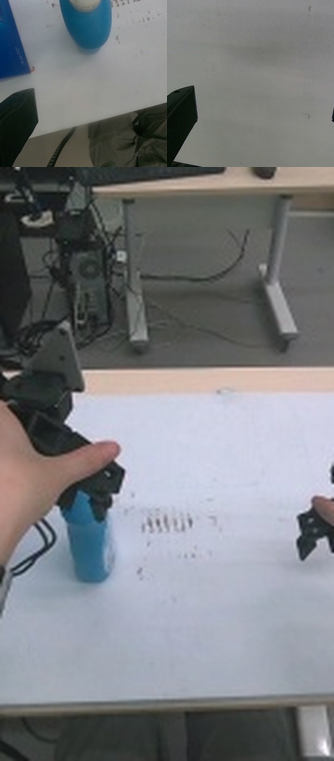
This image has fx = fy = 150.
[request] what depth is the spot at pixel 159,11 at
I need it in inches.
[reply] The spot at pixel 159,11 is at a depth of 12.1 inches.
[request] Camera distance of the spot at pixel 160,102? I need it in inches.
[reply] The spot at pixel 160,102 lies at roughly 13.2 inches from the camera.
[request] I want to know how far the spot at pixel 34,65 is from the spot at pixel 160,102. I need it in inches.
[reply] The actual distance between the spot at pixel 34,65 and the spot at pixel 160,102 is close to 11.3 inches.
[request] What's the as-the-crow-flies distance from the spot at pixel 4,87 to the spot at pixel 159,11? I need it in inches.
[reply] The direct distance between the spot at pixel 4,87 and the spot at pixel 159,11 works out to 14.3 inches.
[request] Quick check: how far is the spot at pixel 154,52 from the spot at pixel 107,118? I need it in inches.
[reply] The straight-line distance between the spot at pixel 154,52 and the spot at pixel 107,118 is 6.9 inches.
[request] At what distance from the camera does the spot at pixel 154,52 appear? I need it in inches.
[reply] The spot at pixel 154,52 has a depth from the camera of 12.6 inches.
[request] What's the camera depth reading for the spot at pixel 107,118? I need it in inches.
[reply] The spot at pixel 107,118 is at a depth of 13.6 inches.
